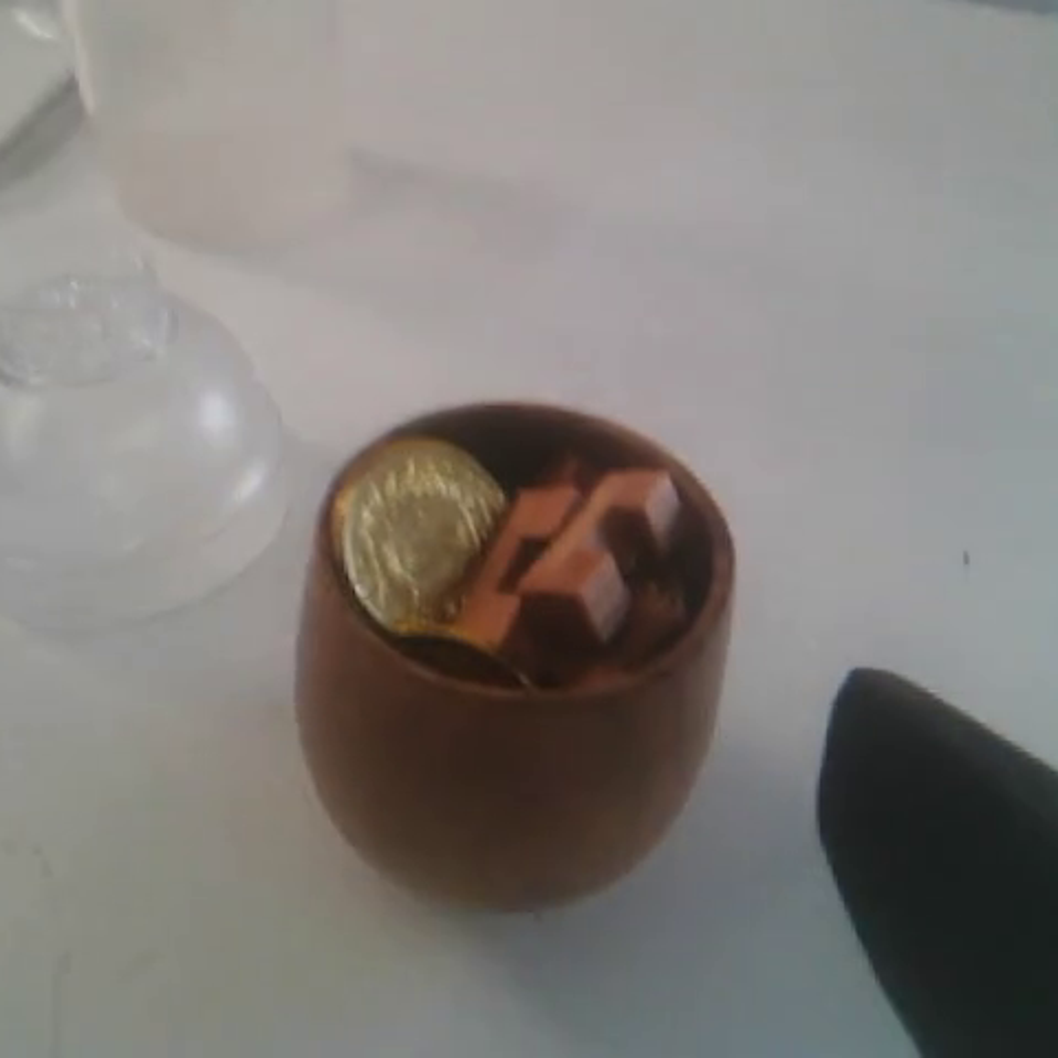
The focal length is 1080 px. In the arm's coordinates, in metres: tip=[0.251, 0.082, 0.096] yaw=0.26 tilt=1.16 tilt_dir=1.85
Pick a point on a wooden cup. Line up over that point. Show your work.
Wooden cup: pixel (503, 799)
Where the gripper would land: below the image
Error right in the image ~ 0.016 m
Error up in the image ~ 0.021 m
Image right, in the arm's axes = (cos(yaw), sin(yaw)) = (cos(0.26), sin(0.26)) = (0.966, 0.257)
Image up, in the arm's axes = (-sin(yaw), cos(yaw)) = (-0.257, 0.966)
Move = error right * image right + error up * image up = 0.016 * (0.966, 0.257) + 0.021 * (-0.257, 0.966) = (0.010, 0.024) m
Goal = tip + move = (0.251, 0.082) + (0.010, 0.024) = (0.261, 0.106) m
Distance to move = sqrt(0.010**2 + 0.024**2) = 0.026 m
Lined up before moving (within 0.02 m)? 0.026 >= 0.02, so no
